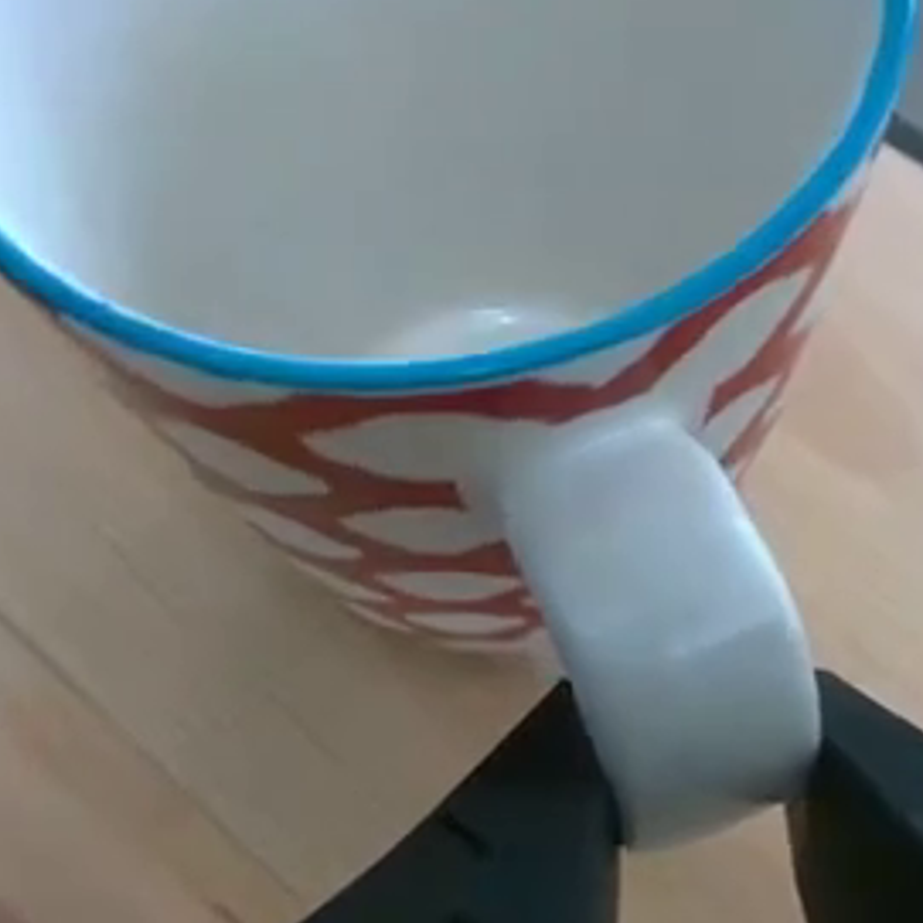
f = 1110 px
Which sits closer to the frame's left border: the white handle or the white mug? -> the white mug
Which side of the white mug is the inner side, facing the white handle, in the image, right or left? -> right
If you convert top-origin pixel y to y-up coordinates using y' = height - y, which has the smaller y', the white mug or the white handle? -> the white handle
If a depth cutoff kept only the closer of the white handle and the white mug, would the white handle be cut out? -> no
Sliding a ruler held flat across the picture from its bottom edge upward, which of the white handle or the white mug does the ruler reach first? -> the white handle
